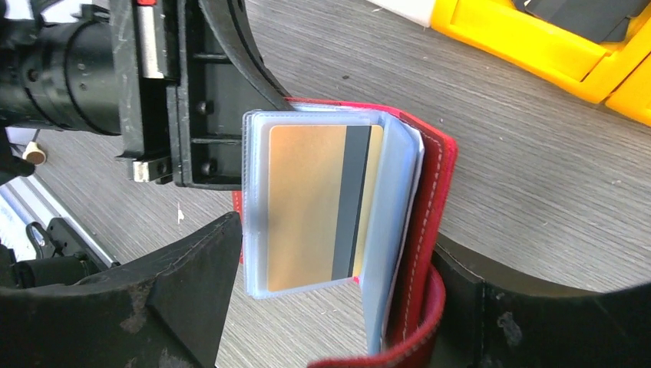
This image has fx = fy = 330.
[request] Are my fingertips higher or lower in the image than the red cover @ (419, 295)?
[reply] Higher.
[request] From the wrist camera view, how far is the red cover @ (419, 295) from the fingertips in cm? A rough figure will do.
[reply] 6 centimetres.
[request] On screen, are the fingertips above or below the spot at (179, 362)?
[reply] Above.
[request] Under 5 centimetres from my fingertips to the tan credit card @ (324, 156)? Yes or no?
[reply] yes
